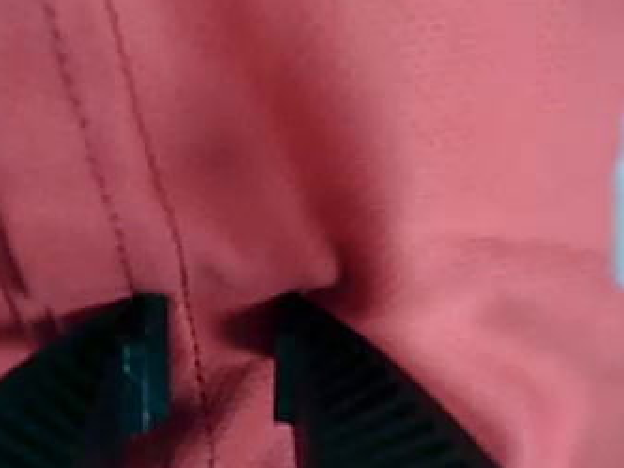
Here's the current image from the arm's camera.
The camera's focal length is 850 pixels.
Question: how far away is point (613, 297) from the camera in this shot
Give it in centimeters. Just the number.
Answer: 13.3

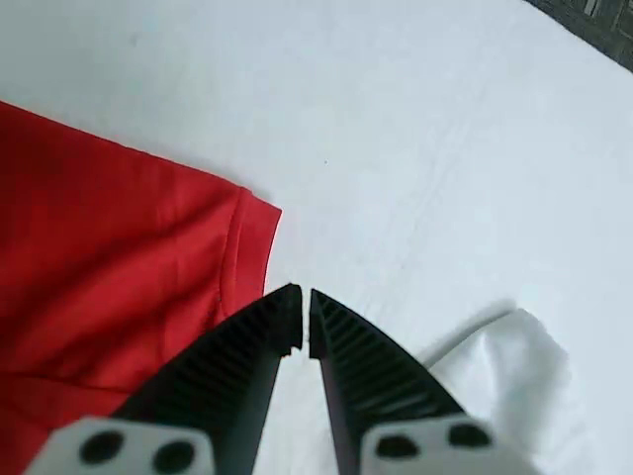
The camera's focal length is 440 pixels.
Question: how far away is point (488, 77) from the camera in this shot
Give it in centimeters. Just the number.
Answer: 28.9

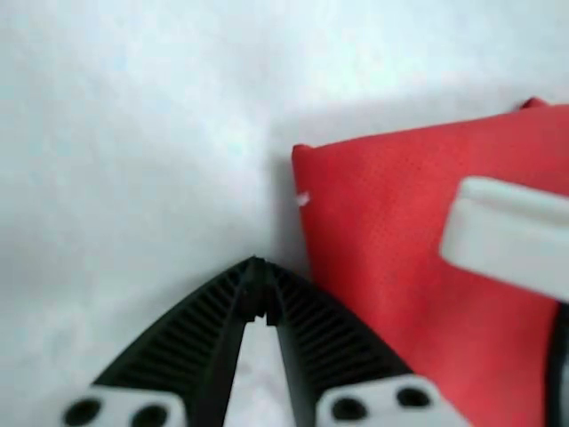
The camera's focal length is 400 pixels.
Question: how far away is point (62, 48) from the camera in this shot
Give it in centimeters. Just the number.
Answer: 11.5

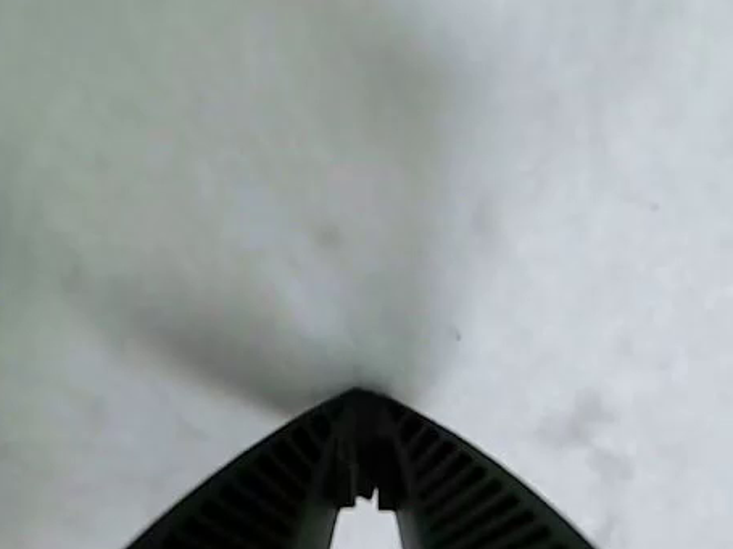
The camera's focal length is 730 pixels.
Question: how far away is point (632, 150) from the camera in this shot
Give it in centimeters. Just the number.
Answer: 12.1

